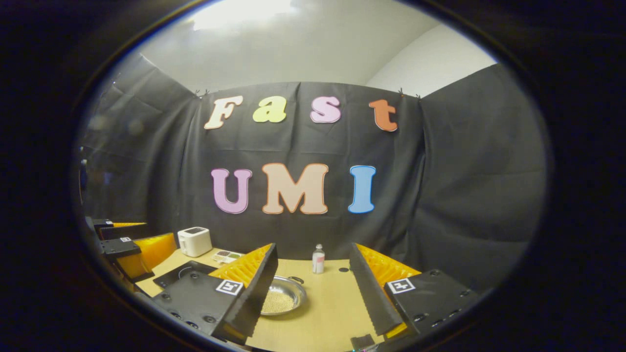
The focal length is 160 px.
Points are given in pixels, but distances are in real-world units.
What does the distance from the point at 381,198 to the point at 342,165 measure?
32.3cm

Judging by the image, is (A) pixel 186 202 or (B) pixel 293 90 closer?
(A) pixel 186 202

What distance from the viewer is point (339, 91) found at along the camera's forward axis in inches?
36.93

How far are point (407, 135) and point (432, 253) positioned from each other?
0.864 meters

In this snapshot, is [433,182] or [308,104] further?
[308,104]

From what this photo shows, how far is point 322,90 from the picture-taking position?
0.940m

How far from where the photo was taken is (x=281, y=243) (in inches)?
33.58

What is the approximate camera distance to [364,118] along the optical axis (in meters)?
0.903

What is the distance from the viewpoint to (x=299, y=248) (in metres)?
0.855

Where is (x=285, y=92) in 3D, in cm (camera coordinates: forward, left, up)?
(93.1, 19.9, 69.4)

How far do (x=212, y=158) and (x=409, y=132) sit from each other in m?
1.314

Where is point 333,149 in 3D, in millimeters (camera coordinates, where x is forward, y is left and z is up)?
(882, -110, 199)

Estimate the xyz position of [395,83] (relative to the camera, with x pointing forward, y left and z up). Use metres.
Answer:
(1.061, -0.766, 1.033)

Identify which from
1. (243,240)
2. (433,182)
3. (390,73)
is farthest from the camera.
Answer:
(390,73)

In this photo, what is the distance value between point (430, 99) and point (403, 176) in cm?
73.9

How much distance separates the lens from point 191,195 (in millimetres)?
811

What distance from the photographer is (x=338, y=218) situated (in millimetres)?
862

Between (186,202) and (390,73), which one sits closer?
(186,202)

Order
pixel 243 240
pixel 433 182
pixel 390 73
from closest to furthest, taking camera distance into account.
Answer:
pixel 433 182 → pixel 243 240 → pixel 390 73

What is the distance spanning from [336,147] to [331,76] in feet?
3.190

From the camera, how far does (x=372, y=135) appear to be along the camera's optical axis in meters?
0.888

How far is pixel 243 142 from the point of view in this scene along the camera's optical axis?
34.27 inches

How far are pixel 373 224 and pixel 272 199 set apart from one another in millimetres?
612
